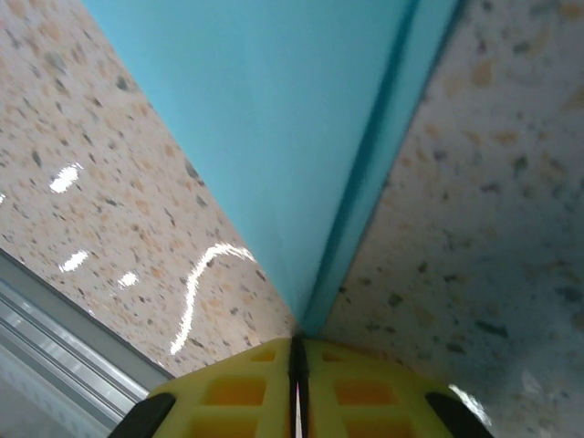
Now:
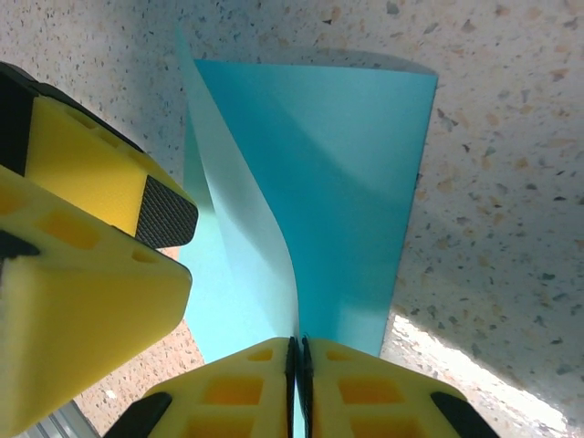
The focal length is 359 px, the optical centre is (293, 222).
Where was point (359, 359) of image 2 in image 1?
on the gripper
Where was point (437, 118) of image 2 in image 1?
moved
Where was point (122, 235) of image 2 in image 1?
moved
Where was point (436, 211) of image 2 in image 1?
moved
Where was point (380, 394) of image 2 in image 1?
on the gripper
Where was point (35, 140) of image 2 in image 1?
out of view
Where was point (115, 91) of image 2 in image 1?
out of view
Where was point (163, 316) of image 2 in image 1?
moved
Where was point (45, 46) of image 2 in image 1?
out of view
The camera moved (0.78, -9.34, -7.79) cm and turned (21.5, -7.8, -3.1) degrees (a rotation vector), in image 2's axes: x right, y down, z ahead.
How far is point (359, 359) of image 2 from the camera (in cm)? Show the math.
Match in image 1: it moves with the camera, so can't triangulate
Estimated depth ~ 7.6 cm
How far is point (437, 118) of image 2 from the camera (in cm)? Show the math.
Match in image 1: it moved, so can't triangulate
Estimated depth ~ 9.5 cm
